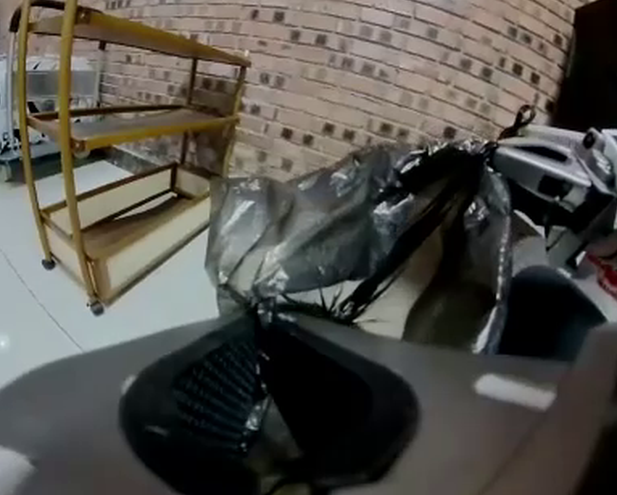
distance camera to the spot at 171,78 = 802 mm
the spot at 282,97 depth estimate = 791 mm
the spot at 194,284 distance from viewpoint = 716 mm
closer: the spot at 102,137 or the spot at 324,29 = The spot at 102,137
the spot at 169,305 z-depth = 623 mm
